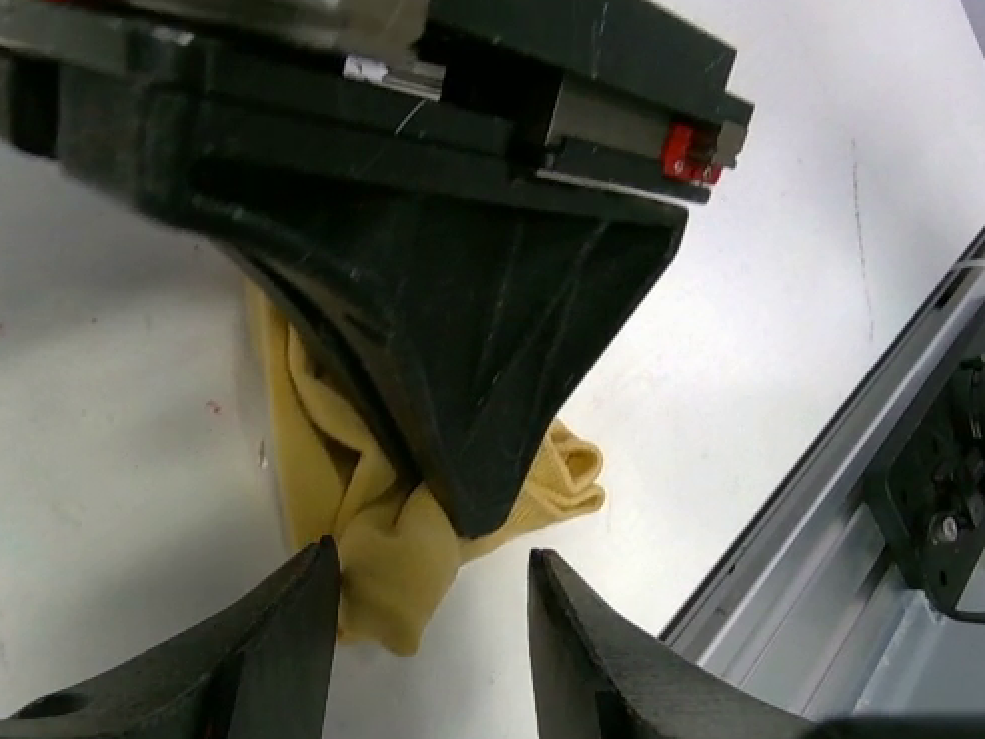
What is the projected distance from the fingertips to the yellow cloth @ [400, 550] along the approach direction? Report lengths in m.
0.005 m
What's the left-right separation from the fingertips to the yellow cloth? Report lengths in m.
0.006 m to the left
